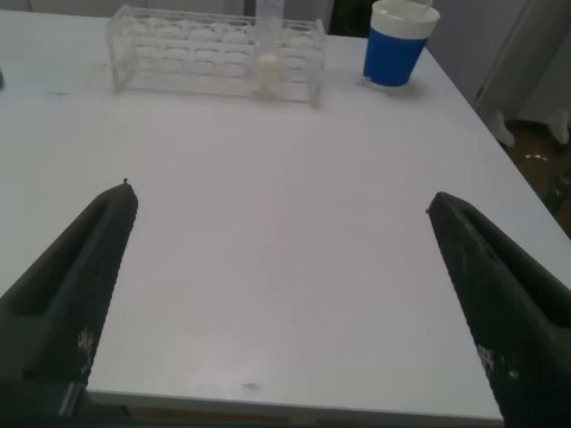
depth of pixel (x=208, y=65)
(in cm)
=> 44 centimetres from the camera.
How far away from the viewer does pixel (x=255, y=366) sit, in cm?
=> 23 centimetres, roughly.
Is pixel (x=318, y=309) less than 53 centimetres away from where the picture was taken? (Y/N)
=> Y
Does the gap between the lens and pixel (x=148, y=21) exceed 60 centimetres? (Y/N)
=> N
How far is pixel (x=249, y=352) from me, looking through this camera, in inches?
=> It's about 9 inches away.
